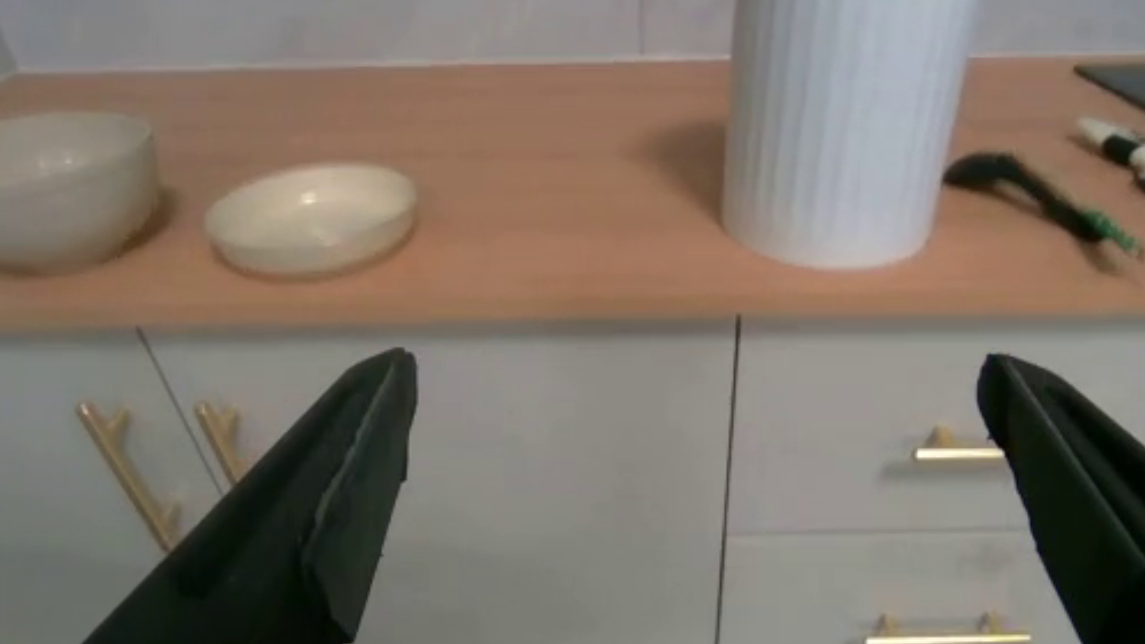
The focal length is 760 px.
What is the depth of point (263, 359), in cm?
49.0
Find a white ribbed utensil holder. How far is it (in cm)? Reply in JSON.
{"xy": [847, 44], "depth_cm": 38.9}
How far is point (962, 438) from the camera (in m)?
0.54
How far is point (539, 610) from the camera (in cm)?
67.2
